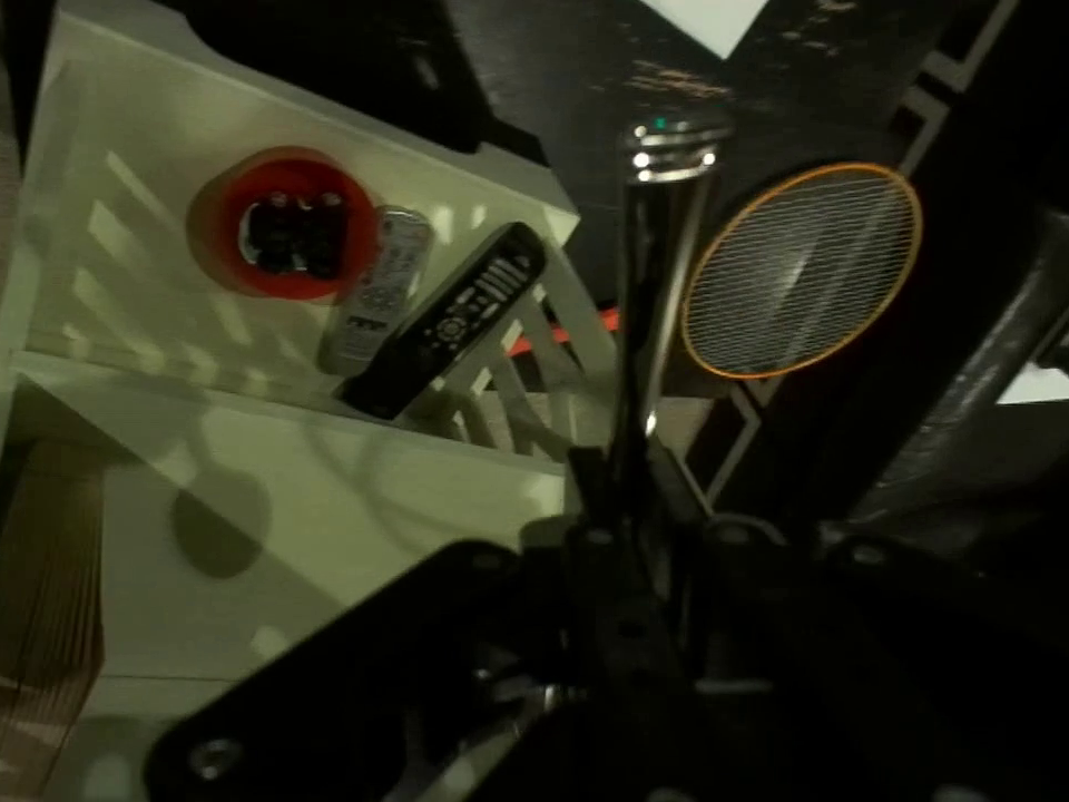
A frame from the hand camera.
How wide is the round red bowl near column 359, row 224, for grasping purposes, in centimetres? It measures about 11.6 cm.
